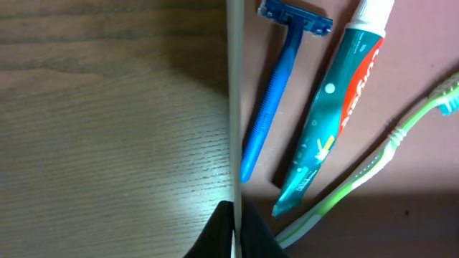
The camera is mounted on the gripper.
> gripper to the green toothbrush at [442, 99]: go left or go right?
right
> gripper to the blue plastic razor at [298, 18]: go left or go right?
right
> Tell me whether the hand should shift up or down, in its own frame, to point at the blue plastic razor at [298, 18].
up
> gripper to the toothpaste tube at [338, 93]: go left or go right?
right
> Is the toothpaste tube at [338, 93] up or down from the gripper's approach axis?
up
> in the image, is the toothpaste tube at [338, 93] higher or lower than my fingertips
higher
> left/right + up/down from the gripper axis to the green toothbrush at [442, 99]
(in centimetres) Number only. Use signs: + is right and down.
14.0, -2.2
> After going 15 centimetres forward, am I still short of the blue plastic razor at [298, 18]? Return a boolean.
false
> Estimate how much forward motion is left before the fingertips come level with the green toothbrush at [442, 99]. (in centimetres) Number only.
7.6
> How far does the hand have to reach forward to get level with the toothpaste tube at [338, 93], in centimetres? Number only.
6.3
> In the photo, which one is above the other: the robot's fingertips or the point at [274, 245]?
the robot's fingertips
